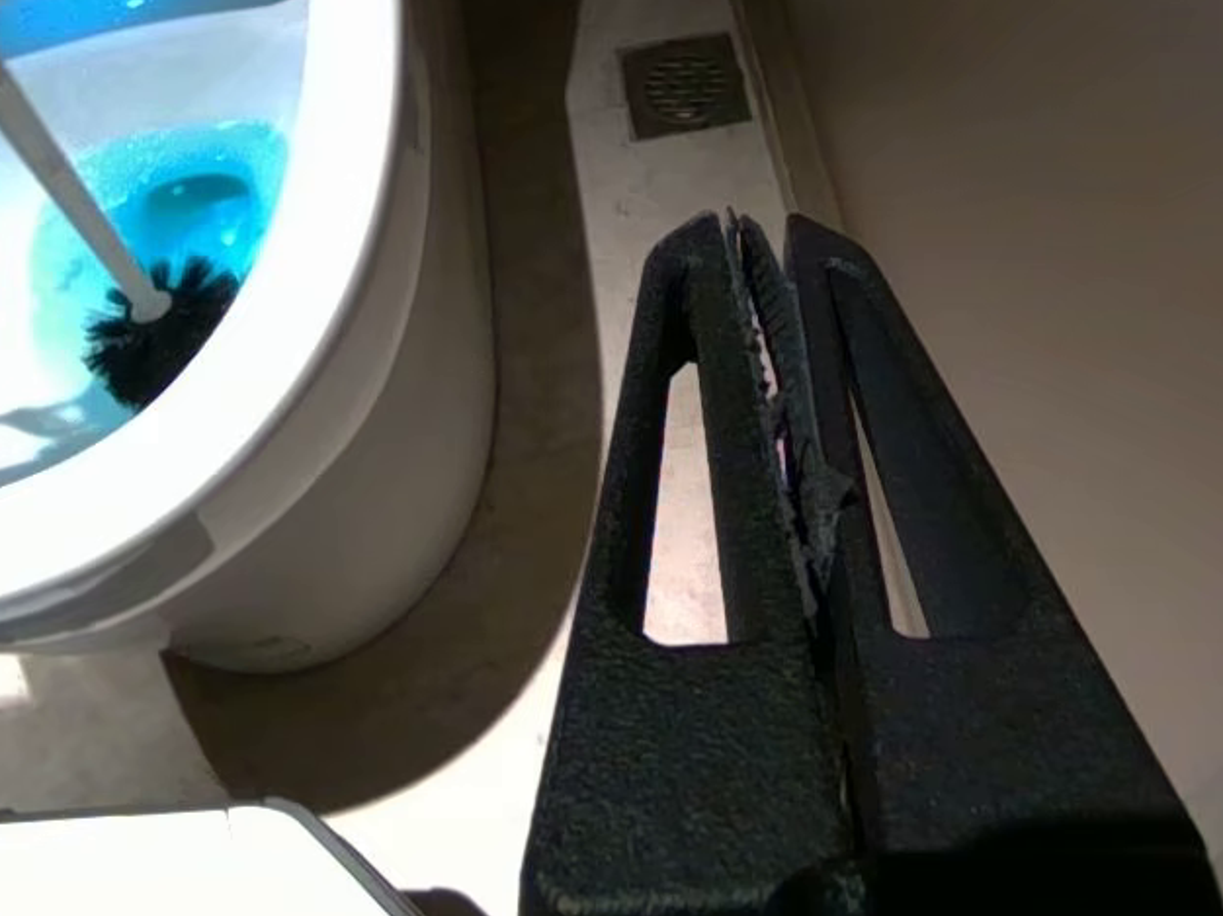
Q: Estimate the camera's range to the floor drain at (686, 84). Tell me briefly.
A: Roughly 1087 mm.
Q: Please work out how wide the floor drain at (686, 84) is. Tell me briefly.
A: 101 mm, roughly.
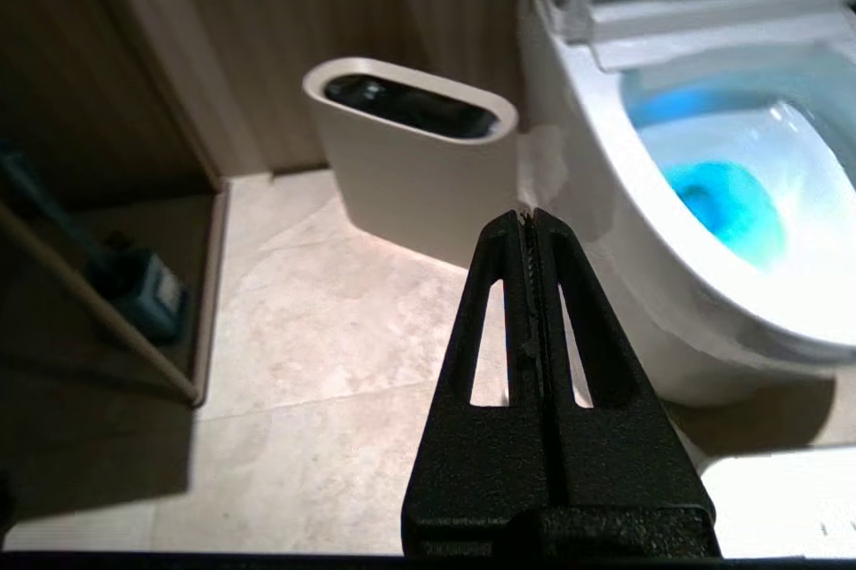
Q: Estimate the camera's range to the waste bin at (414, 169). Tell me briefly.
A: Roughly 847 mm.
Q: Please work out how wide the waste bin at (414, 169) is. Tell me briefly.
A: 322 mm, roughly.
